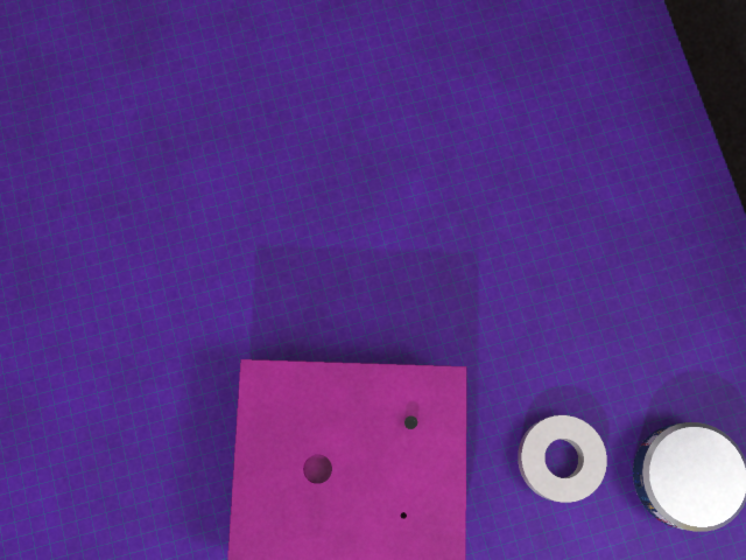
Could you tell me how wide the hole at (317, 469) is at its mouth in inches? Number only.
0.9

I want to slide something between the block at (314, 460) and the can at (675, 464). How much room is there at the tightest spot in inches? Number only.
5.7

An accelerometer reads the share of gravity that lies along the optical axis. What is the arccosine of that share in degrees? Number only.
13

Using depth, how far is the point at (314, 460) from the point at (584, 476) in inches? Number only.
8.7

